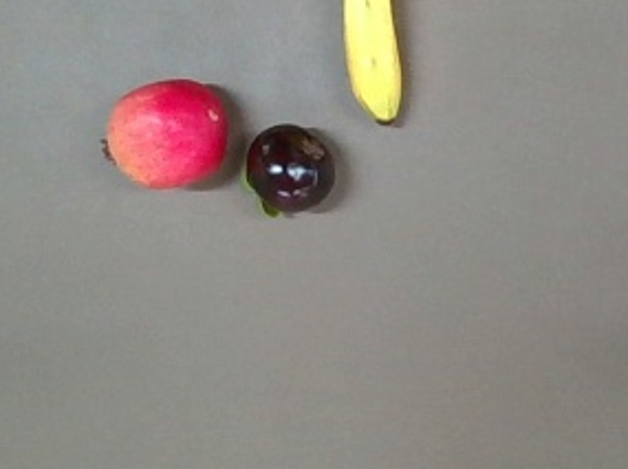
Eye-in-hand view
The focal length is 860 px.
The camera sees the dark plum-like fruit @ 287,161 at a depth of 56.8 cm.
The dark plum-like fruit @ 287,161 has a width of 5.6 cm.
